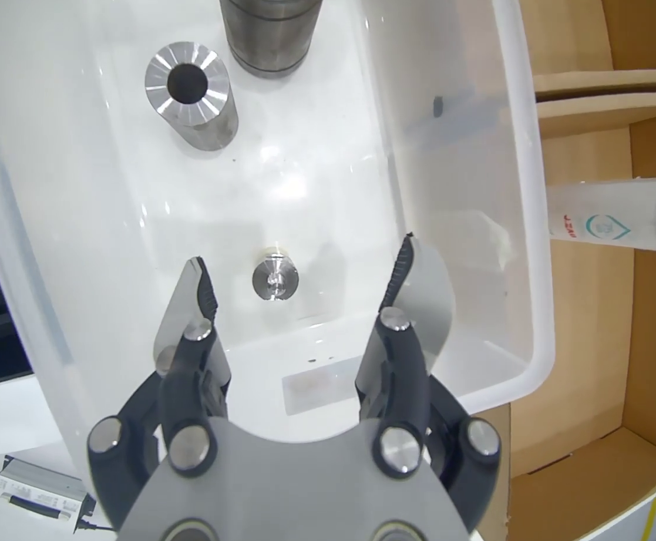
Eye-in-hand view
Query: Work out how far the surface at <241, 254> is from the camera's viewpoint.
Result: 18.4 cm.
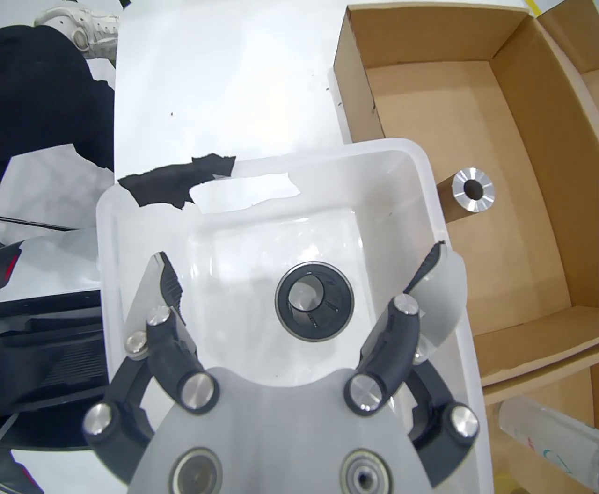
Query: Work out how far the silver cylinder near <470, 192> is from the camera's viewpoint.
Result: 17.9 cm.
